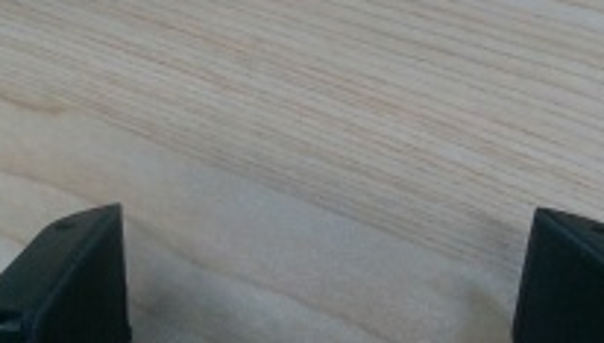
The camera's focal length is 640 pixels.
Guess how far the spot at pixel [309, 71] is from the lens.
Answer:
approximately 14.8 centimetres
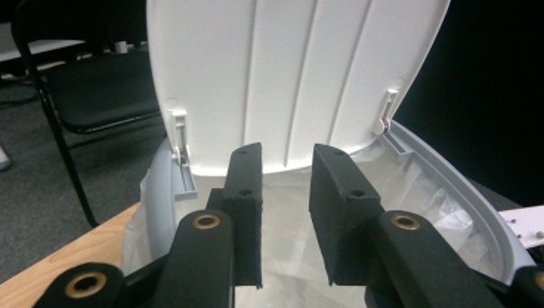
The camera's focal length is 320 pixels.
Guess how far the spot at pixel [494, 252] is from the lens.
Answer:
approximately 17.5 centimetres
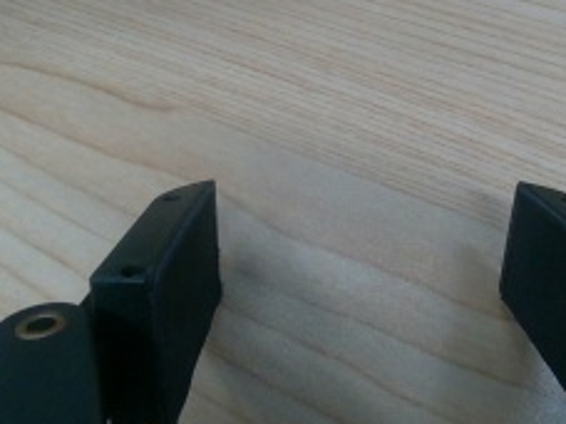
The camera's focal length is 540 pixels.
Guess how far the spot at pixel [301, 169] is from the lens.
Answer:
approximately 13.2 centimetres
